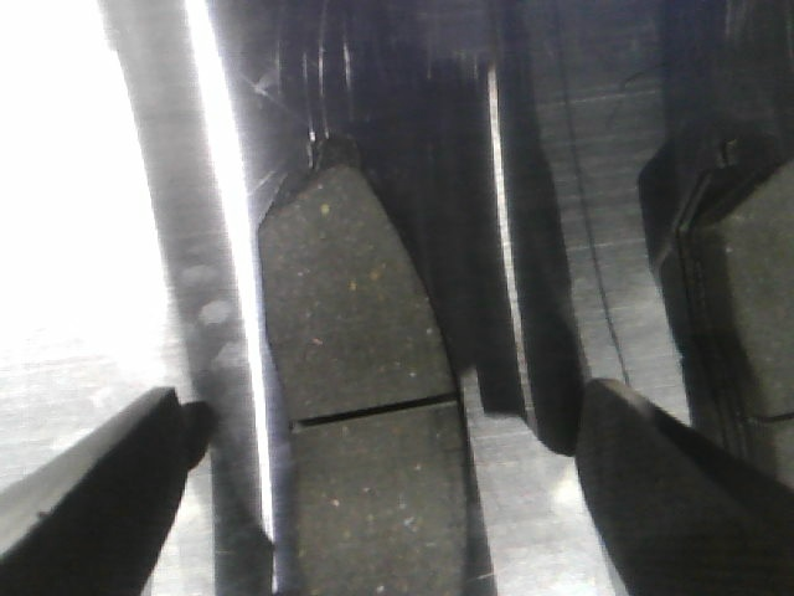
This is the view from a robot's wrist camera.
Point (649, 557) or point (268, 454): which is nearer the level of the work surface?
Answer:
point (268, 454)
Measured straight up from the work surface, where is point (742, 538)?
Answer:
around 5.2 cm
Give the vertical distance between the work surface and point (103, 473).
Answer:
around 3.5 cm
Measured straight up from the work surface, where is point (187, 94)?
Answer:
around 0.0 cm
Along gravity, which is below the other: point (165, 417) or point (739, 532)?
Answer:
point (165, 417)
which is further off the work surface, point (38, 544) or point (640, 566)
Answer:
point (38, 544)
